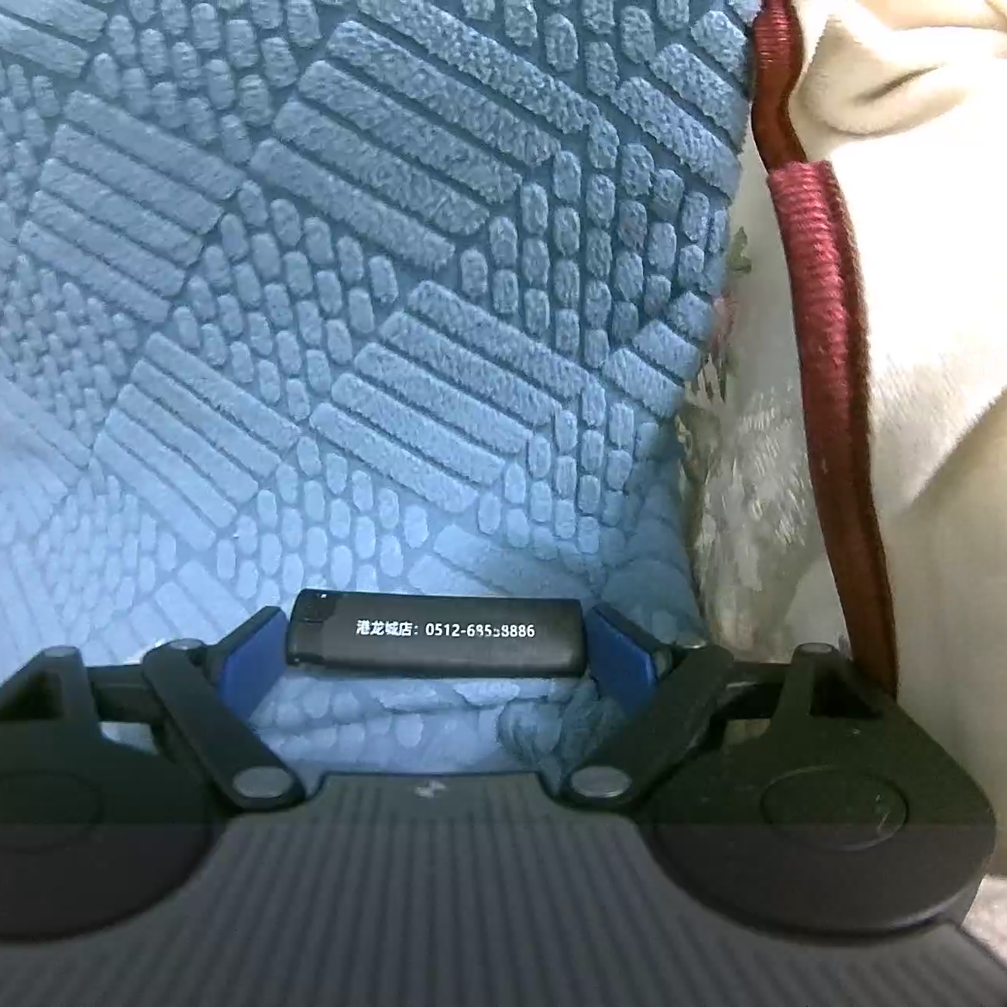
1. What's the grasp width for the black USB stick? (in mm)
About 19 mm, judging by the image.
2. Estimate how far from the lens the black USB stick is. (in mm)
It's about 129 mm away.
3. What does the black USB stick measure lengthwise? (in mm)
It's 69 mm long.
